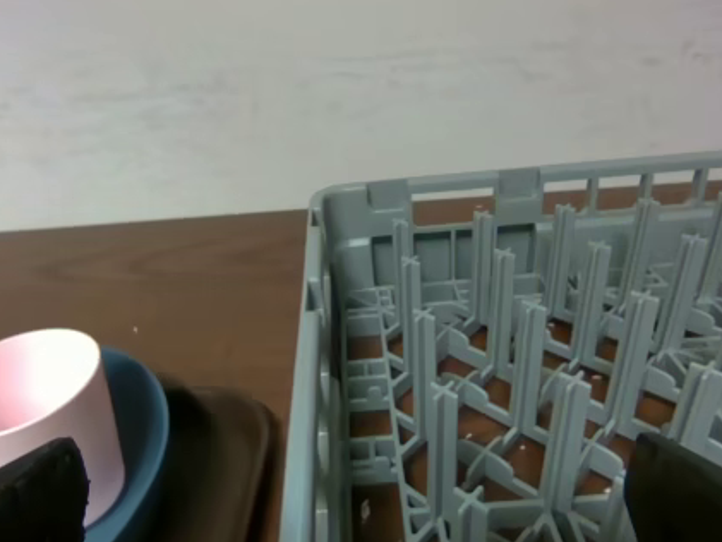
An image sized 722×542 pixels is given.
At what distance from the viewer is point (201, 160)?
58.7 centimetres

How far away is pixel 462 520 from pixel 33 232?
0.608m

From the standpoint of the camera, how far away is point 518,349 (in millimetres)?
288

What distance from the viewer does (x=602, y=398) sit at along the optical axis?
1.080ft

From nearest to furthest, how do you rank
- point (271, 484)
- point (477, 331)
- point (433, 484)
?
point (433, 484)
point (271, 484)
point (477, 331)

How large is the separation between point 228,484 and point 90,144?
0.434 meters

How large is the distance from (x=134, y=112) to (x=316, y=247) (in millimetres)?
352

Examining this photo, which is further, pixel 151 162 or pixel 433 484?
pixel 151 162

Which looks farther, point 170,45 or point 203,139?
point 203,139

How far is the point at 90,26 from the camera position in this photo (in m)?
0.526

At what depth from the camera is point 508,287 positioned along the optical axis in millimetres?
327

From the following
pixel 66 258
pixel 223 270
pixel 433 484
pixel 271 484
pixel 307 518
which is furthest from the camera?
pixel 66 258

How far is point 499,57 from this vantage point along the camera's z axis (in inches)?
21.33

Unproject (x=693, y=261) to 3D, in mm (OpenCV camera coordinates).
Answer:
(192, -5, 326)

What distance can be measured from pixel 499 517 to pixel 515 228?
22.1 cm

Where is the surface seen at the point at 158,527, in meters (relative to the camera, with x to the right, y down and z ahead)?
(-0.102, 0.129, 0.274)

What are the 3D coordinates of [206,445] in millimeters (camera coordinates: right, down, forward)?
(-90, 101, 319)

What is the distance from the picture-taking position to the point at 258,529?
27.3cm

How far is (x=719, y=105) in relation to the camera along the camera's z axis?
56.7cm

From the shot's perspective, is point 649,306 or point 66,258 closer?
point 649,306

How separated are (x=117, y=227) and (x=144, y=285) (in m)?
0.152

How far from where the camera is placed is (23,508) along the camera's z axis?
76 mm

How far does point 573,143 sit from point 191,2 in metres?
0.401
